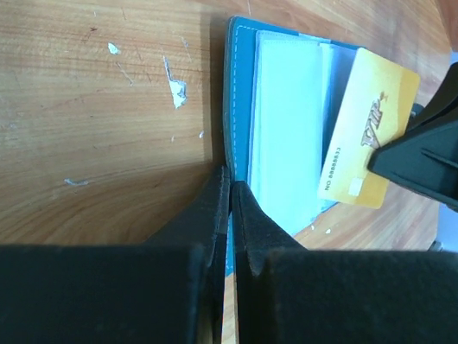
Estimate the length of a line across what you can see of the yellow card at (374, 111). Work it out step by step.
Actual span ~ 8.5 cm
Endpoints: (347, 202), (390, 61)
Span in the image = sqrt((390 - 347)**2 + (202 - 61)**2) = 147 px
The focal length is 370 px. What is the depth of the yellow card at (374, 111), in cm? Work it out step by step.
Depth = focal length * actual span / span in the image = 370 * 8.5 / 147 = 21.4 cm
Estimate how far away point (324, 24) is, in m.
0.22
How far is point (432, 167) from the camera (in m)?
0.23
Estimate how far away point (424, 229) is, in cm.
54.4
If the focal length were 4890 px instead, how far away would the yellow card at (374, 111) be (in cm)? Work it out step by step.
Depth = focal length * actual span / span in the image = 4890 * 8.5 / 147 = 282.8 cm
